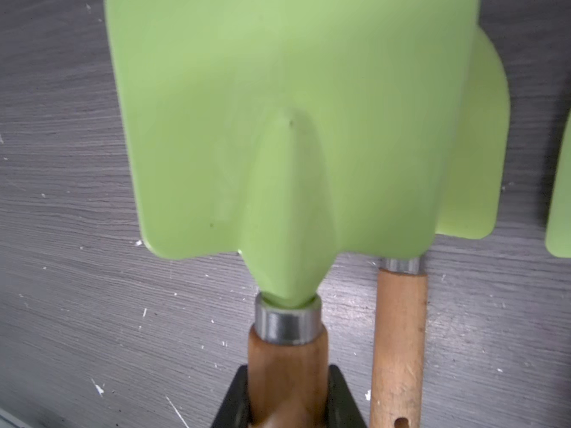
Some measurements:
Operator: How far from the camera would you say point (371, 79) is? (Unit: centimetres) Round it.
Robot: 6 cm
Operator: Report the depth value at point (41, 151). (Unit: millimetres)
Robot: 249 mm
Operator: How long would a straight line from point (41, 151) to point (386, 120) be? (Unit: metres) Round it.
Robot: 0.30 m
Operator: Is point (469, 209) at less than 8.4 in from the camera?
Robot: yep
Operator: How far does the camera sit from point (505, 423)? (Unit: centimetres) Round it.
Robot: 14 cm
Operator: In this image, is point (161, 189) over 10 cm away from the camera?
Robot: nope
